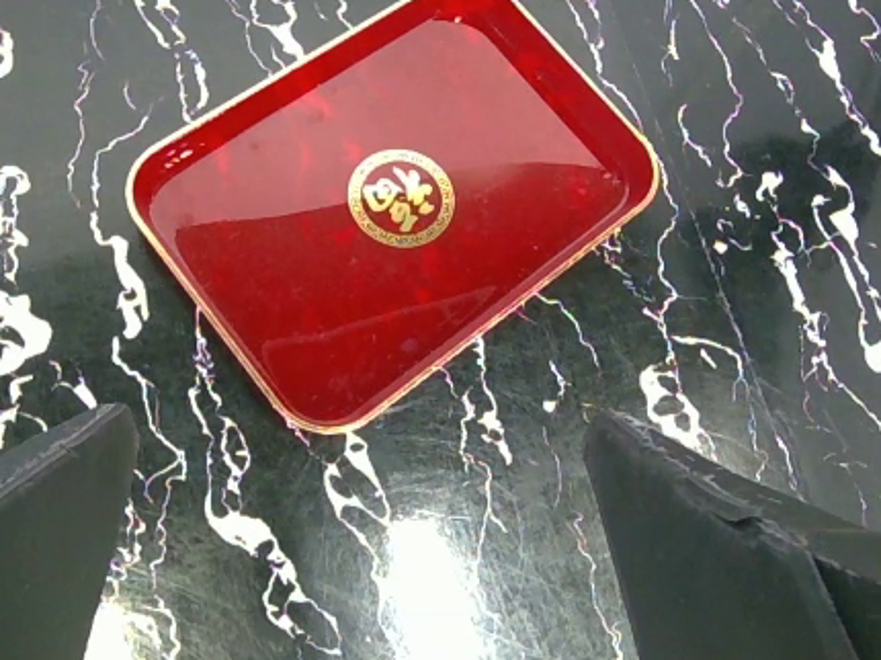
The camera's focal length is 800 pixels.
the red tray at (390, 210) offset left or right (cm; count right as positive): 1
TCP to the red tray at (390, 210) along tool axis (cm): 23
